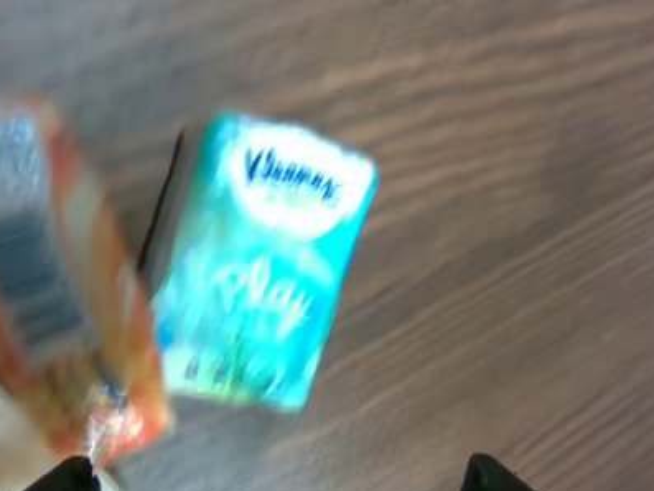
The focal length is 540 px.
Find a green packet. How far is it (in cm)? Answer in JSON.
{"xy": [270, 190], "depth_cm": 13.3}
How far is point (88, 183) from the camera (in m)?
0.10
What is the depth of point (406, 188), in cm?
18.0
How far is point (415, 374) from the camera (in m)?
0.20
